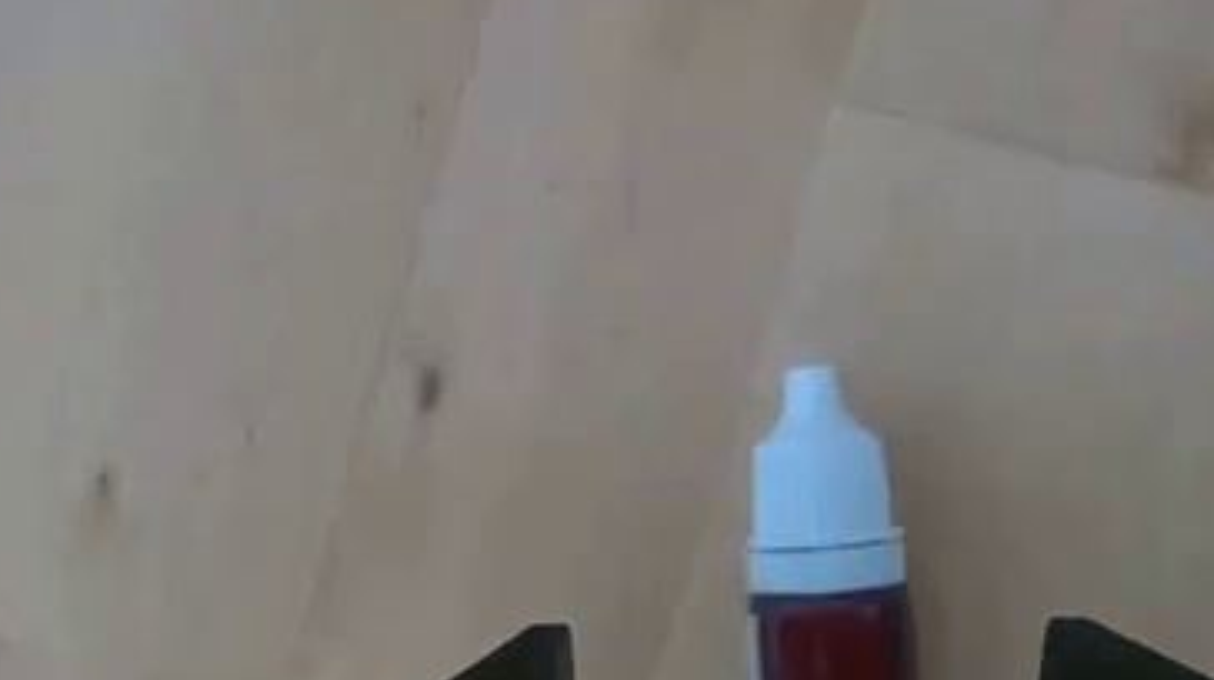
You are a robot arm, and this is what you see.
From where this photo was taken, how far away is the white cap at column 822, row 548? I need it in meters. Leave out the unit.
0.114

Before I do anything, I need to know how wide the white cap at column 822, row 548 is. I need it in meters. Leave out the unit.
0.014

